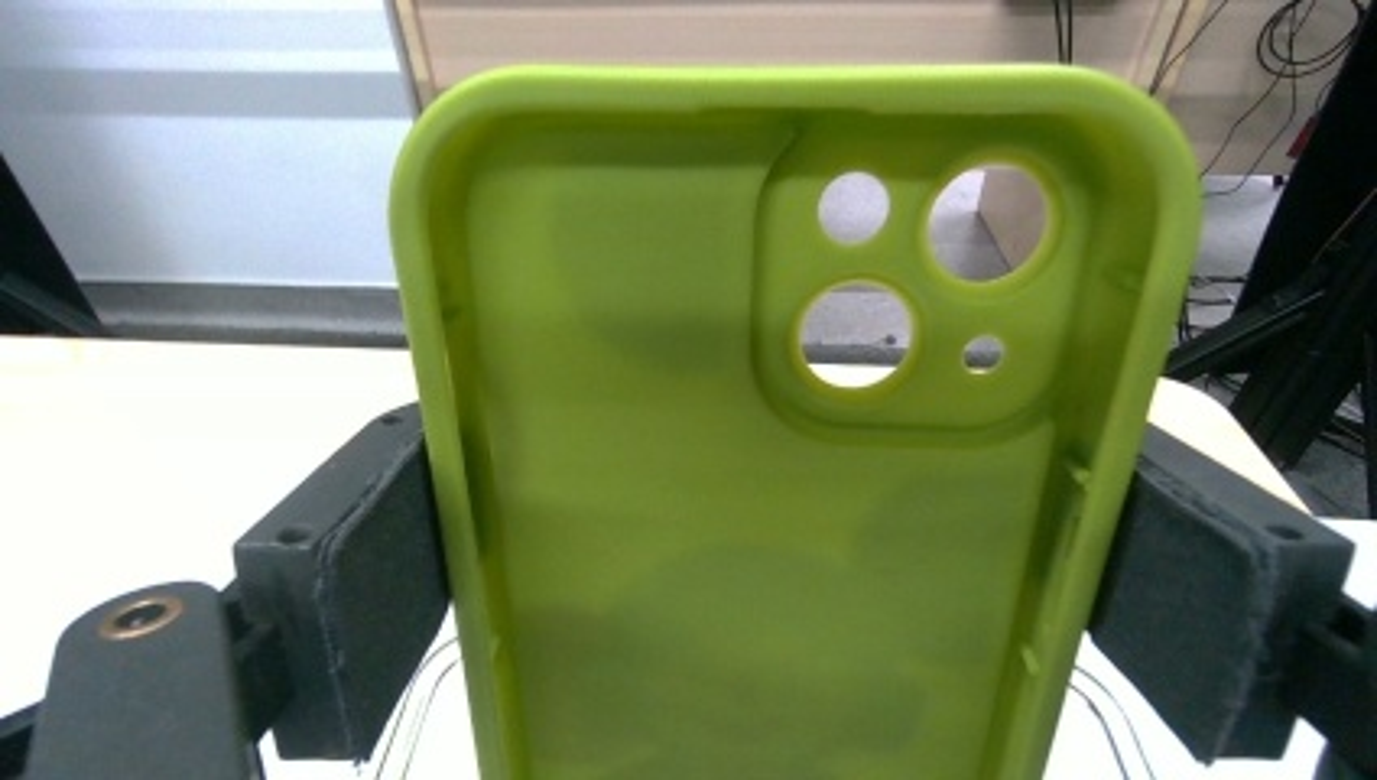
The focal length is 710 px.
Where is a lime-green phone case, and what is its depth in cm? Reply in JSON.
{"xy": [777, 560], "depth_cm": 8.9}
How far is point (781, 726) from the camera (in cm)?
9.8
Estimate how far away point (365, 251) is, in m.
1.39
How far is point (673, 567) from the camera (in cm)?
8.9
